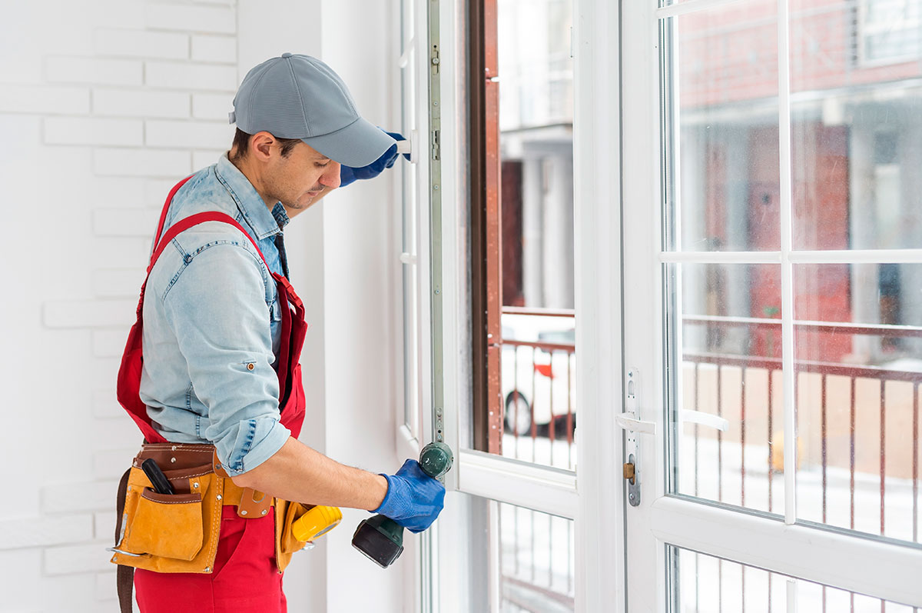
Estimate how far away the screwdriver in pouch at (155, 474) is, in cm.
130.9
